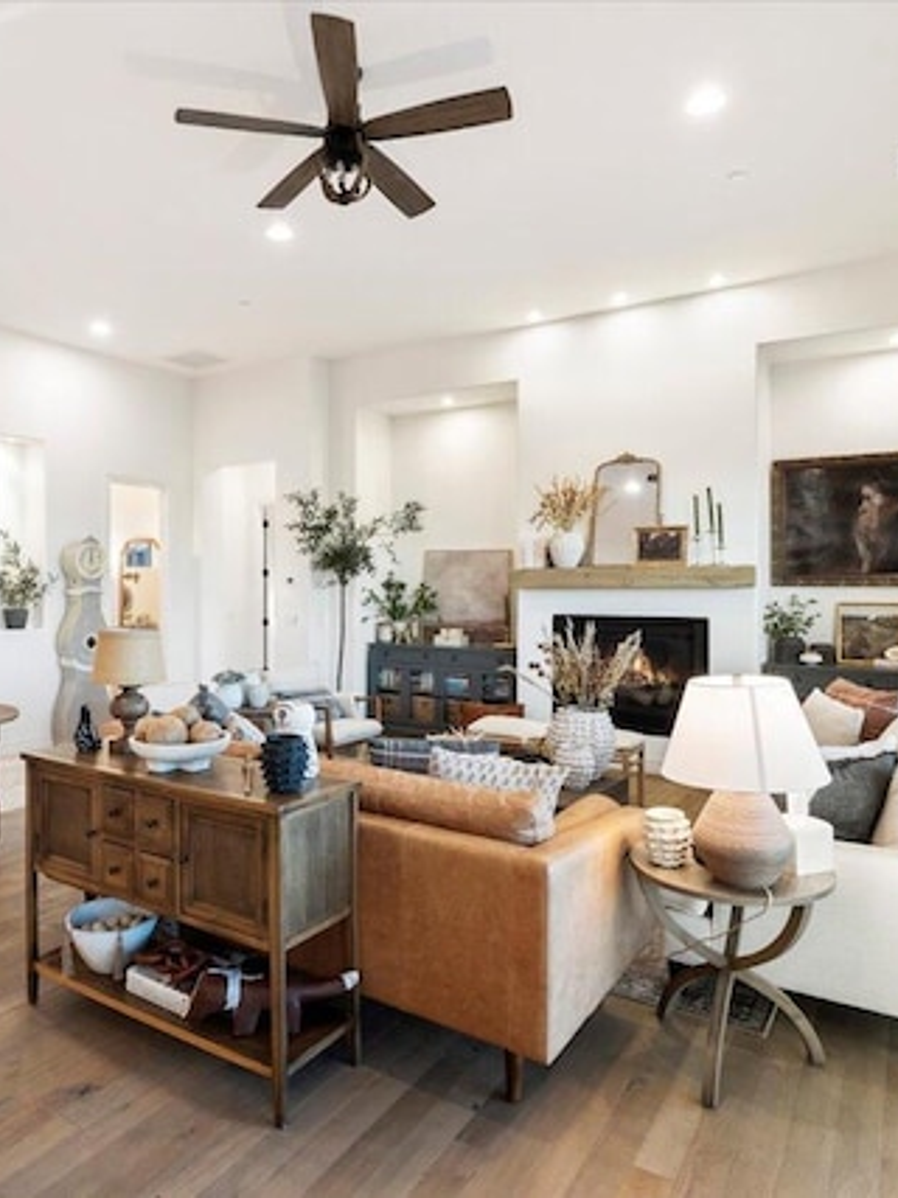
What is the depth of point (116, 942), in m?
2.695
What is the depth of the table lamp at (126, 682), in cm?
296.7
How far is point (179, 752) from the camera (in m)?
2.568
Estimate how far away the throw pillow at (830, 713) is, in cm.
381.1
